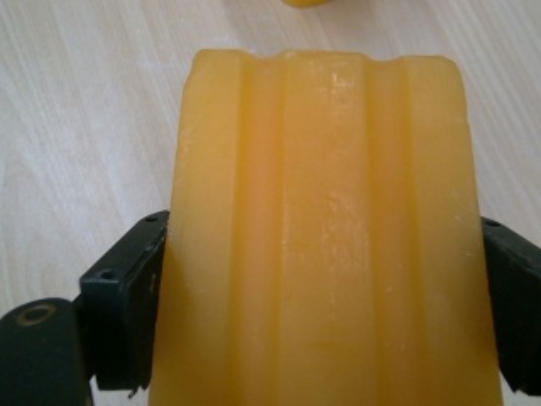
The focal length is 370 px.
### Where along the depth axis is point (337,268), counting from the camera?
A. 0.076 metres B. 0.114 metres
A

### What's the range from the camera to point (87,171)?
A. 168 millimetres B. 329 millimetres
A

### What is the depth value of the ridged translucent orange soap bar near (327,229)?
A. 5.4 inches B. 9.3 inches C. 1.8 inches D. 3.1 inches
D

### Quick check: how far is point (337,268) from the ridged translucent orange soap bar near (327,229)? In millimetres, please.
8 millimetres

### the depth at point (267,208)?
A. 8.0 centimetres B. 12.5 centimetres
A

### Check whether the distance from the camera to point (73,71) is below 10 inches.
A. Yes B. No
A

